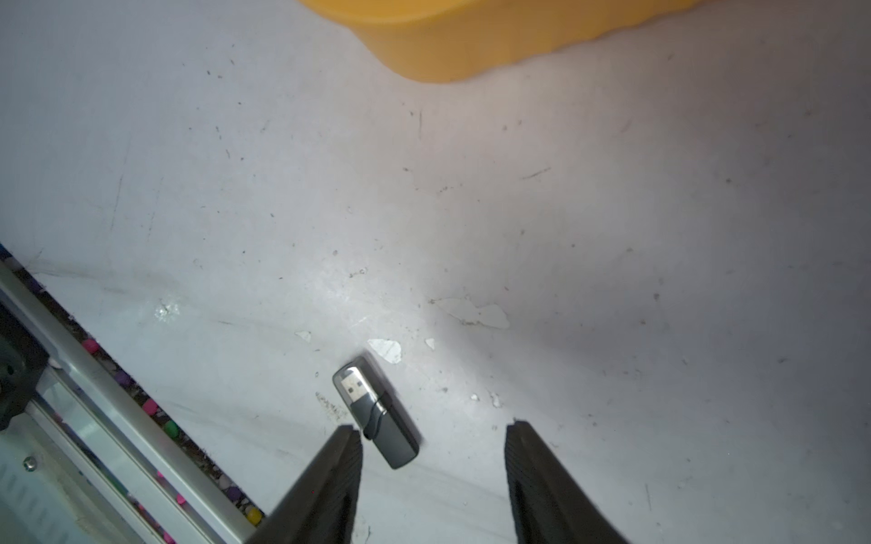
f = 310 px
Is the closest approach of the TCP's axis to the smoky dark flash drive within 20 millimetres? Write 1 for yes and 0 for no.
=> 0
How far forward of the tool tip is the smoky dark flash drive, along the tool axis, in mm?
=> 45 millimetres.
